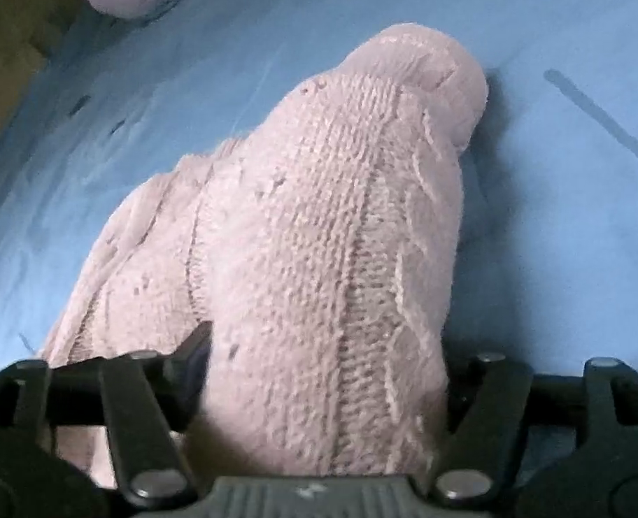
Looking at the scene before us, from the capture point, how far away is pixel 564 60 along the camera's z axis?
19.8 centimetres

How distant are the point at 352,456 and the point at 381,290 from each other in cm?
3.3

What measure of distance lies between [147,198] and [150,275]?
0.332ft

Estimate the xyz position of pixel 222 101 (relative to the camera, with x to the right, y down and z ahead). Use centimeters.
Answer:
(-8.2, -13.3, 42.0)

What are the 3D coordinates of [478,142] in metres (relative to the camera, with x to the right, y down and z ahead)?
(0.067, -0.048, 0.205)

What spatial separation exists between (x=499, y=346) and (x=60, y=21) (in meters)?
1.772

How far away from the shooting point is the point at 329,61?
0.339 metres

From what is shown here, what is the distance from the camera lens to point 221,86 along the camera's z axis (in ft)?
1.458

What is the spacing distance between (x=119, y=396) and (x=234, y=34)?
516mm

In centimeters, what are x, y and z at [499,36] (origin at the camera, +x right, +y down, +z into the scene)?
(9.3, -11.2, 23.7)

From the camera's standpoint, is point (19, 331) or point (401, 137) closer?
point (401, 137)

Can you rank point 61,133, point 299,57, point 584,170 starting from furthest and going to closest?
point 61,133
point 299,57
point 584,170

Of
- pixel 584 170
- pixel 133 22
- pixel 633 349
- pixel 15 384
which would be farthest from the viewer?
pixel 133 22

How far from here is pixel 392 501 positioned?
0.057 m

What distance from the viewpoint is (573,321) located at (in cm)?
14.0

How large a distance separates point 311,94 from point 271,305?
0.069 meters

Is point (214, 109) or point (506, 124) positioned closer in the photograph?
point (506, 124)

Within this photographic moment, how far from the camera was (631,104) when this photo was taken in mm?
163

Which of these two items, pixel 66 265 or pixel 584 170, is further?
pixel 66 265

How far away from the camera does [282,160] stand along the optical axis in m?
0.128

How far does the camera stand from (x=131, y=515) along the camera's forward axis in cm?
5.6

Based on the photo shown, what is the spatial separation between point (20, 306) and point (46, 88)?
1028mm

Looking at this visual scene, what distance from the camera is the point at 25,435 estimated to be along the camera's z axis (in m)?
0.063
